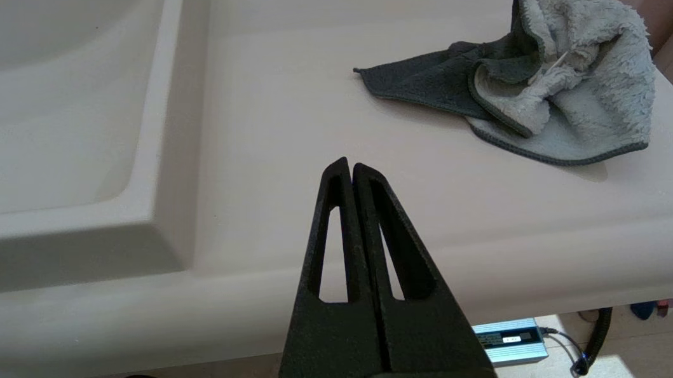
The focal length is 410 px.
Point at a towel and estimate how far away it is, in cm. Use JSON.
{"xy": [548, 88], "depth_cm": 28.1}
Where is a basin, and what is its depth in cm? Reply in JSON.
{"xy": [56, 182], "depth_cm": 33.0}
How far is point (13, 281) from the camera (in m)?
0.240
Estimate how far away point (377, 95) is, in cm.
31.8
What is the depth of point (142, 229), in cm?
21.4
